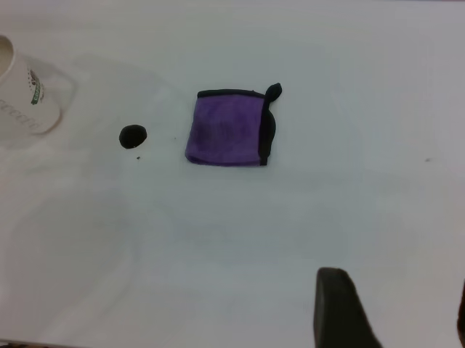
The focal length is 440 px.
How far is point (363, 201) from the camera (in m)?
0.534
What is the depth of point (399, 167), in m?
0.556
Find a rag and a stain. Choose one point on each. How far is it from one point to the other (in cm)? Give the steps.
Rag: at (226, 130), depth ≈ 59.6 cm
Stain: at (133, 136), depth ≈ 61.1 cm
Gap in the image plane ≈ 12.9 cm
Depth gap = 61.1 − 59.6 = 1.5 cm
Distance = √(gap in the image plane² + depth gap²) = √(12.9² + 1.5²) = 13.0 cm
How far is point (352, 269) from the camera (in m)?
0.490
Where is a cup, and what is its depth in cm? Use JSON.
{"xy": [25, 95], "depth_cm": 56.1}
